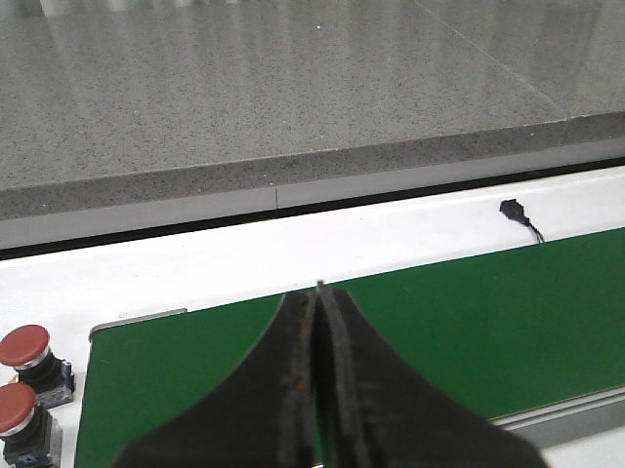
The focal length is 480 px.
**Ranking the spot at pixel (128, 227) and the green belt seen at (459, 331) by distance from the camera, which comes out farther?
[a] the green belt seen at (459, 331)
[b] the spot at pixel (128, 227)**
b

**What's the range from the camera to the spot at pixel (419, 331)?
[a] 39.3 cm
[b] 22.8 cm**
a

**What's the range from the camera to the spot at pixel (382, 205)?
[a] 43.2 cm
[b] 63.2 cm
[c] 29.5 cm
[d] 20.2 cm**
b

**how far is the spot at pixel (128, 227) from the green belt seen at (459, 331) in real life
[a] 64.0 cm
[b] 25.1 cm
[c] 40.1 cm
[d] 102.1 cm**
c

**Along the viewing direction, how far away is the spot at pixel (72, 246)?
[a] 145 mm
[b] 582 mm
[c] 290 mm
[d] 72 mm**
b

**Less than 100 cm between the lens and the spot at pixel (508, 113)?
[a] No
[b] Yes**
b

